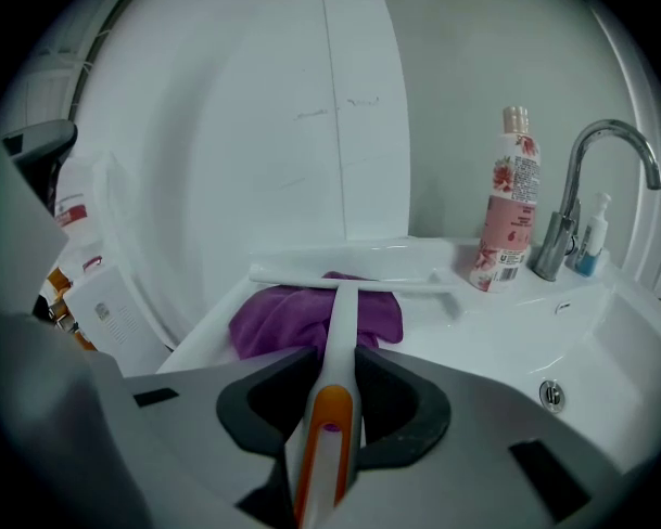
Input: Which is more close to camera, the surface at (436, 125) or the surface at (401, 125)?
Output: the surface at (401, 125)
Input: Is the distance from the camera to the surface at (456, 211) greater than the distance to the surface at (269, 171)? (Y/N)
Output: Y
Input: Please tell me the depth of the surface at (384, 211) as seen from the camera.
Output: approximately 0.218 meters
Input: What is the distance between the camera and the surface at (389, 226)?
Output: approximately 0.226 meters
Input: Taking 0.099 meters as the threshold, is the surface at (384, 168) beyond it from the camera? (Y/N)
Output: Y
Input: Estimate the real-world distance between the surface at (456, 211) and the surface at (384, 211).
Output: approximately 0.249 meters
